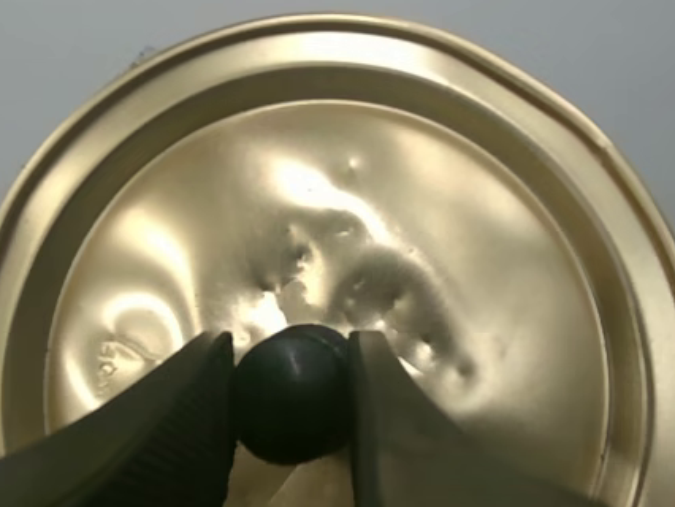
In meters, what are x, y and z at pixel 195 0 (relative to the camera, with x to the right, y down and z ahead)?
(-0.085, -0.151, 0.359)

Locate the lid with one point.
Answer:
(474, 222)

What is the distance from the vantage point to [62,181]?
0.480ft

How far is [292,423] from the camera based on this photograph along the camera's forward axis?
0.121m

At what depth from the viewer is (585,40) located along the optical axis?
353 millimetres

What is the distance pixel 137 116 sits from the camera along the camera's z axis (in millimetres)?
145

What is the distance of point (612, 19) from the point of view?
34.9cm

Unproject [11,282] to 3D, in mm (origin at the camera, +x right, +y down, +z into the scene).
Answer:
(-76, 7, 147)

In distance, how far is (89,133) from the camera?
14.6 cm

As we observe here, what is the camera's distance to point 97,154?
0.478 feet

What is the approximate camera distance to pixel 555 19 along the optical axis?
1.157 ft
